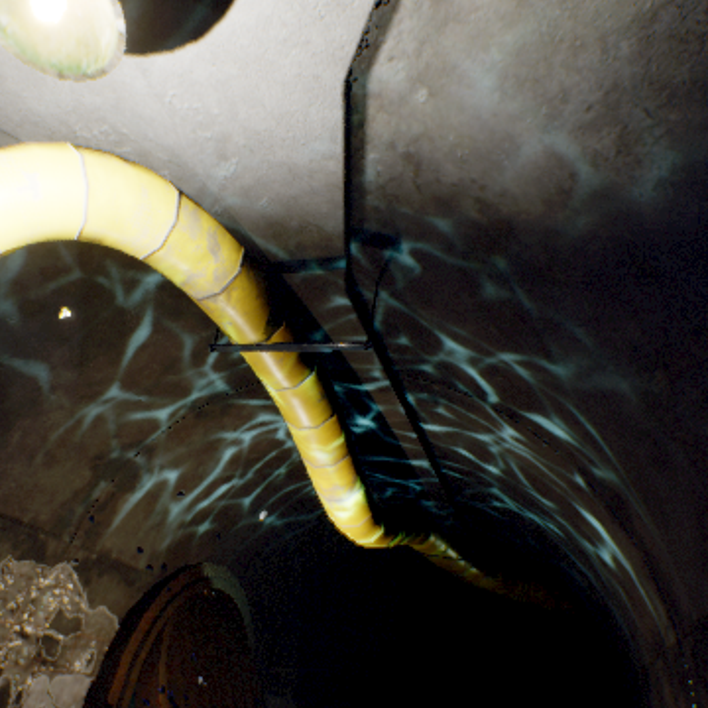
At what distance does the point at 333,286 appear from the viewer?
12.4ft

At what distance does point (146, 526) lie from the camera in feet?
18.8

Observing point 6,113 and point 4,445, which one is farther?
point 4,445

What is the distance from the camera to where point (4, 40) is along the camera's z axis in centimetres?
191

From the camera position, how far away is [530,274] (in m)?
3.05

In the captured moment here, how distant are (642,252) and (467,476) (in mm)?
4342

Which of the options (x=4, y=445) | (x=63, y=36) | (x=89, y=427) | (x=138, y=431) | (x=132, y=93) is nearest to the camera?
(x=63, y=36)

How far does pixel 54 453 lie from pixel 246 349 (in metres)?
1.93

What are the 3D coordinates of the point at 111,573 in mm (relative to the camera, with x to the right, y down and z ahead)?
(-2279, 2053, 5442)

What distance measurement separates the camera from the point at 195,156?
298cm

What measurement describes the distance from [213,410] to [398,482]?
2494 millimetres

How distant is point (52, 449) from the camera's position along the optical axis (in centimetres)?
447

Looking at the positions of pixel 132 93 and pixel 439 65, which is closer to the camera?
pixel 439 65

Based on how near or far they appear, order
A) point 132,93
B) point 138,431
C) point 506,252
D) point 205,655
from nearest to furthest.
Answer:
1. point 132,93
2. point 506,252
3. point 138,431
4. point 205,655

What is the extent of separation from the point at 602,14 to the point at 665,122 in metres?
0.38

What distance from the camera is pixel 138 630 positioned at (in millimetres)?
5568

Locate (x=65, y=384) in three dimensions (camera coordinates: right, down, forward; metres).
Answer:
(-2.10, 0.22, 4.27)

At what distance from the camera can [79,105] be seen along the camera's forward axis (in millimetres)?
2773

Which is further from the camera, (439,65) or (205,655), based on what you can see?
(205,655)

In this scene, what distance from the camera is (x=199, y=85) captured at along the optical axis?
8.63 ft

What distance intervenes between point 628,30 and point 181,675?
6166 mm

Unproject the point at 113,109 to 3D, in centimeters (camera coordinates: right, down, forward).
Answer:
(-110, -109, 278)

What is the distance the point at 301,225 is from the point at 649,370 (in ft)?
5.67
